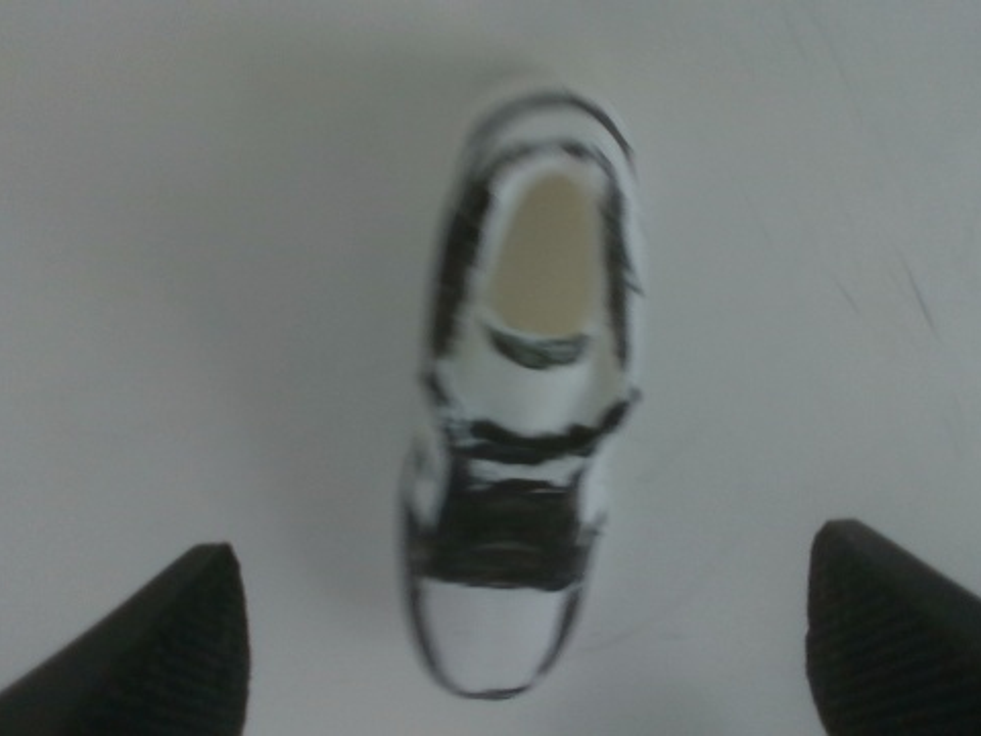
[request] Looking at this frame, how far are the fingertips from the shoe at [528, 366], in centimetres?
[reply] about 10.0 centimetres
